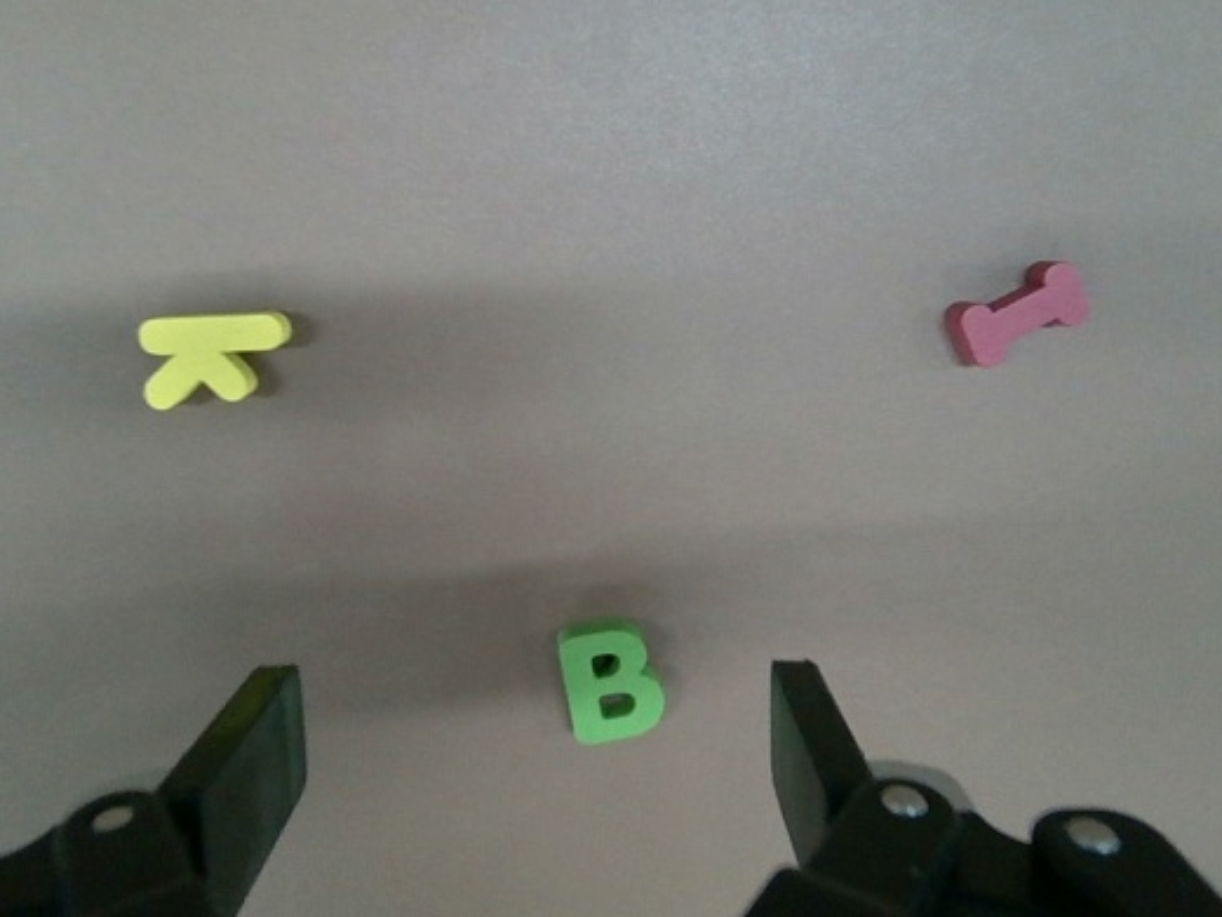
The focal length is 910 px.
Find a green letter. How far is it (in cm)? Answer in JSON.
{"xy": [616, 694], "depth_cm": 24.1}
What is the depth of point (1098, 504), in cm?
24.3
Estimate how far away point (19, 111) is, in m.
0.210
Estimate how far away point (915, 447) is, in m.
0.237
